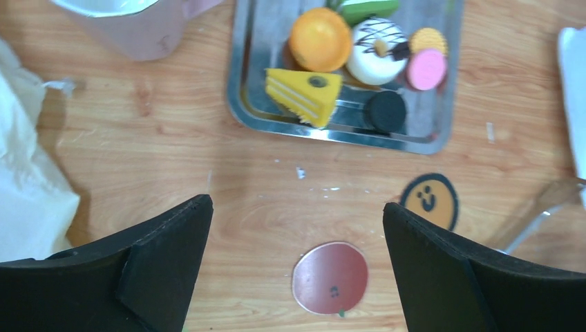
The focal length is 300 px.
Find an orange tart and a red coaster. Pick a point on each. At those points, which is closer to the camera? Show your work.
Orange tart: pixel (319, 38), depth: about 29.0 cm
Red coaster: pixel (329, 277), depth: about 32.4 cm
Comparison: 29.0 < 32.4
Answer: orange tart
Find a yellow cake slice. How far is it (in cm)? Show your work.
Position in the image: (304, 90)
Edge pixels: (300, 119), (304, 71)
Apparent size = sqrt((304 - 300)^2 + (119 - 71)^2) = 48 px
Real size: about 4.5 cm
Distance = focal length * real size / apparent size = 300 * 4.5 / 48 = 28.1 cm
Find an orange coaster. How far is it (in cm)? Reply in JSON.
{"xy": [430, 199], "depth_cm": 35.3}
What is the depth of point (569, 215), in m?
0.41
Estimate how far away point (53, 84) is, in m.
0.25
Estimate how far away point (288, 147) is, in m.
0.31
